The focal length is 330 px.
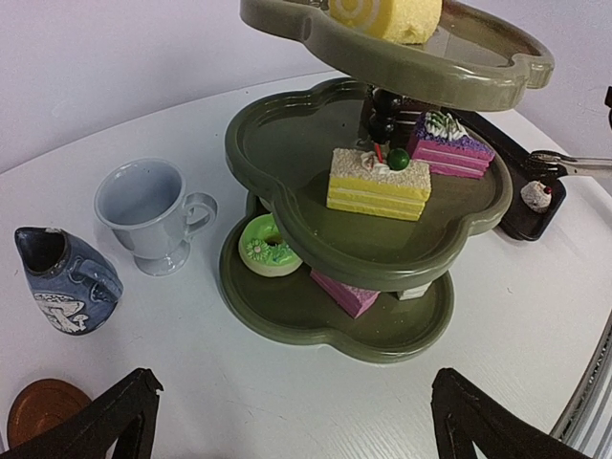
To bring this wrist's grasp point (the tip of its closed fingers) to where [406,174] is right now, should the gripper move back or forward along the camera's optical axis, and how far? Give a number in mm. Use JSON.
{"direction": "forward", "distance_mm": 102}

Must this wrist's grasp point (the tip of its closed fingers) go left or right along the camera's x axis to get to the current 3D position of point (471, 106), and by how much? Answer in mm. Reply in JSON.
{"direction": "right", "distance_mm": 69}

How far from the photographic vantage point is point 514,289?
0.34 metres

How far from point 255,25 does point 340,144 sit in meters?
0.14

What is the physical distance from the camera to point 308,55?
0.62 metres

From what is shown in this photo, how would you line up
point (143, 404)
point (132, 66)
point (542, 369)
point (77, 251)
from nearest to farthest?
point (143, 404), point (77, 251), point (542, 369), point (132, 66)

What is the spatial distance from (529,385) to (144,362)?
0.40m

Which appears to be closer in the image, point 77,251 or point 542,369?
point 77,251

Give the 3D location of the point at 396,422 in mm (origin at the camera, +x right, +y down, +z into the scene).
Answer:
(89, 177, 245)

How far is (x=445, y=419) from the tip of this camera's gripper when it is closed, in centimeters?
4.8

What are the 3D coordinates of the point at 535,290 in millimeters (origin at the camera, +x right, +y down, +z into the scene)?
(315, 87, 343)

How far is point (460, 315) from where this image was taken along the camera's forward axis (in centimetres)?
31.8

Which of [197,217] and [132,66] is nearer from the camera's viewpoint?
[197,217]

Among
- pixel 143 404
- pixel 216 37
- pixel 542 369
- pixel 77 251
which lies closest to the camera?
pixel 143 404

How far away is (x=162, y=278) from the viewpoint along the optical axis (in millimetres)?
316

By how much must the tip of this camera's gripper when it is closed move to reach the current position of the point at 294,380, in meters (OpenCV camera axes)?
(-0.002, 0.085, 0.173)

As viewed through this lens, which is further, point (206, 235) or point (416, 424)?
point (206, 235)

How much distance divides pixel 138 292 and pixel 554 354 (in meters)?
0.48

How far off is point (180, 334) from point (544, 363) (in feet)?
1.32

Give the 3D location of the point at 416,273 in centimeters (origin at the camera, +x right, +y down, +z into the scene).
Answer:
(7.0, 2.8, 17.9)

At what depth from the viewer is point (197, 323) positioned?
29.1 centimetres

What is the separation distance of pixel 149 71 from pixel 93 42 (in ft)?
0.37

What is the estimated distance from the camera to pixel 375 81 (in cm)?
11.4

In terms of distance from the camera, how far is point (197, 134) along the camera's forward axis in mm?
469

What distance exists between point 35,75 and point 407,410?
2.106 ft

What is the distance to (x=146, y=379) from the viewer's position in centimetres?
8.7

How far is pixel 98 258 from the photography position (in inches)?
10.66
